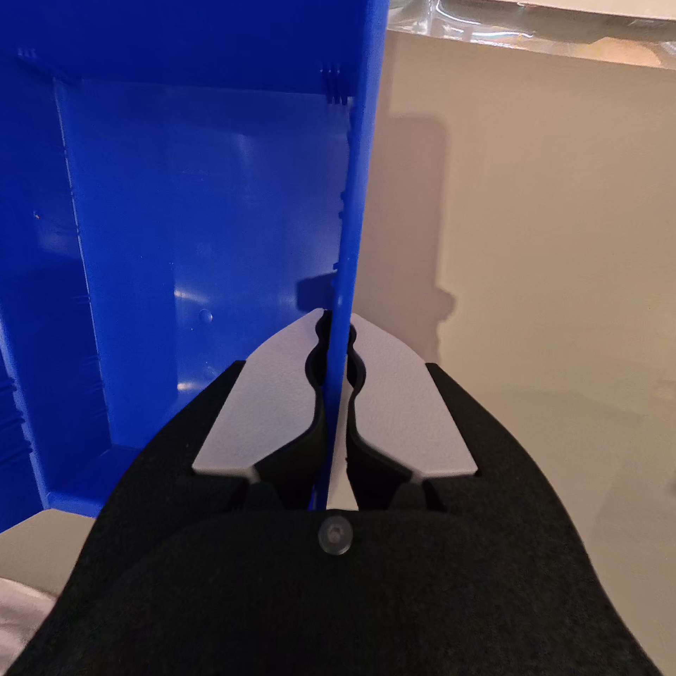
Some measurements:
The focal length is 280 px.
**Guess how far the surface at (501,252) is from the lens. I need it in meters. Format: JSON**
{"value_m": 0.160}

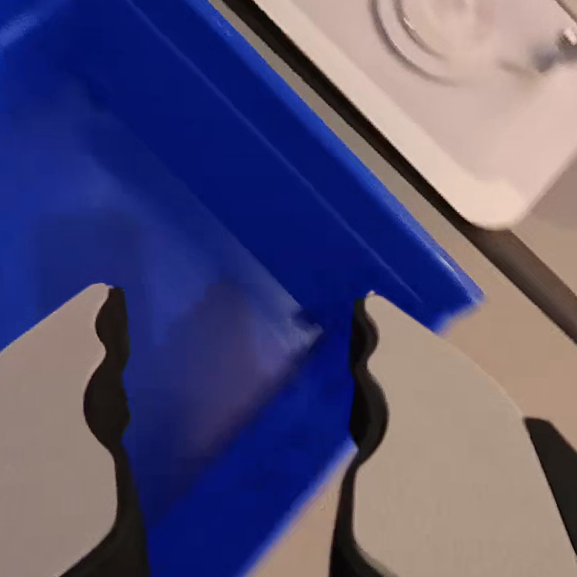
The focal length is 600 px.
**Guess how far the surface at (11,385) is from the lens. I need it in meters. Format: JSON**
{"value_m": 0.091}

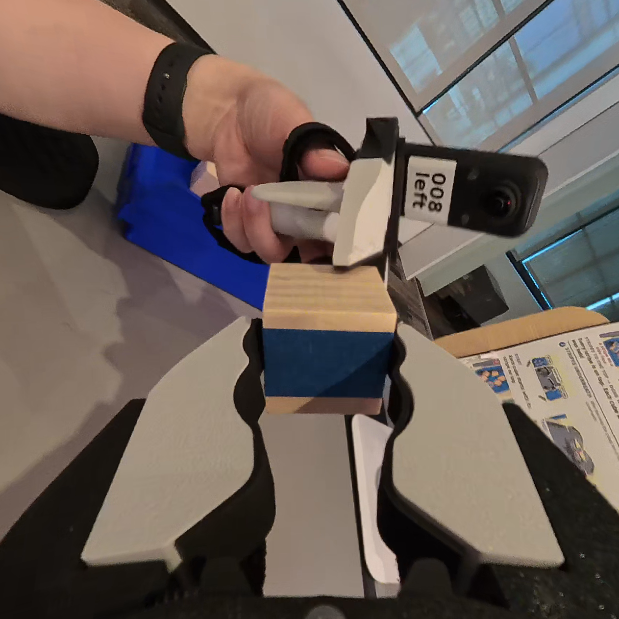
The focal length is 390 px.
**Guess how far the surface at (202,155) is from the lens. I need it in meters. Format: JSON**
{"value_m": 0.281}

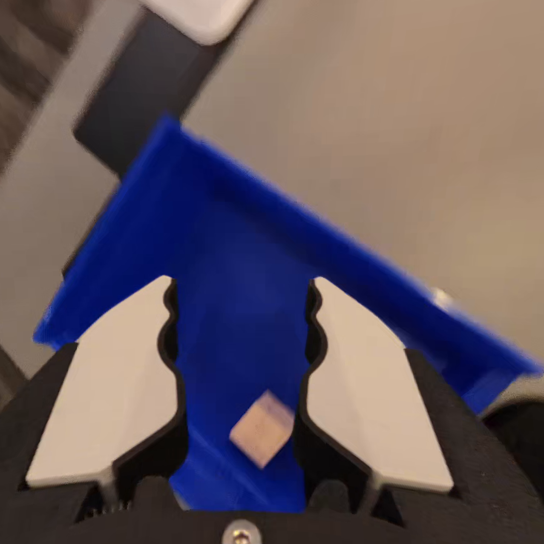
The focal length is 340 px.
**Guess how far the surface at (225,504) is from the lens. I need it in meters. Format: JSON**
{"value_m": 0.239}

